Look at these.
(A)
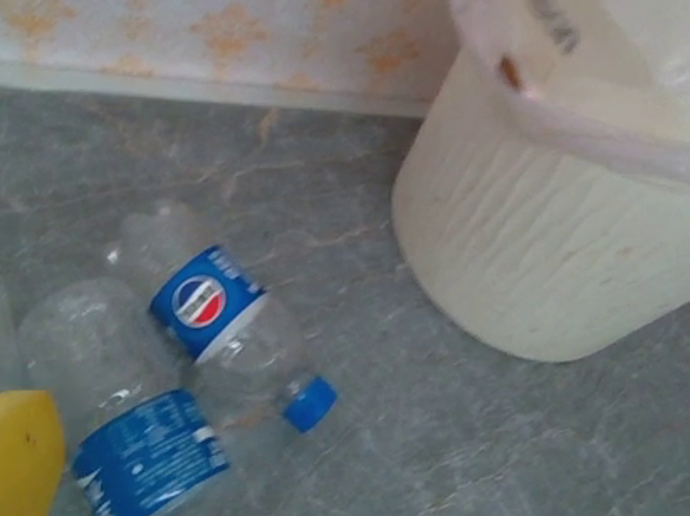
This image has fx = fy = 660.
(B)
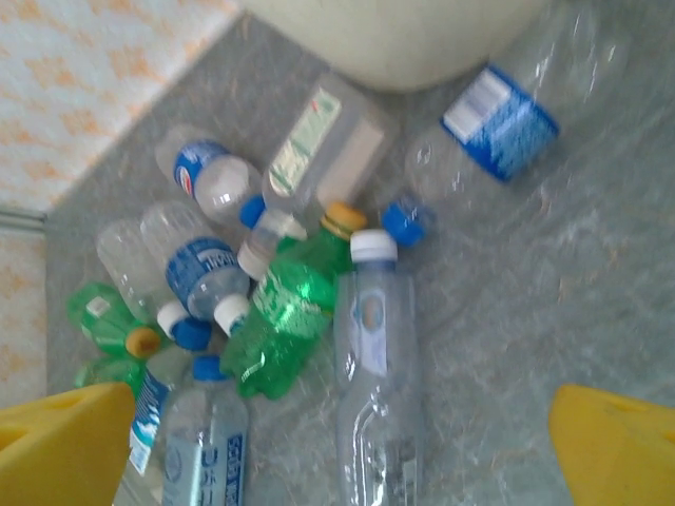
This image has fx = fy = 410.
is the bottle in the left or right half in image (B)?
Left.
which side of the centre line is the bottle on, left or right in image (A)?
Left.
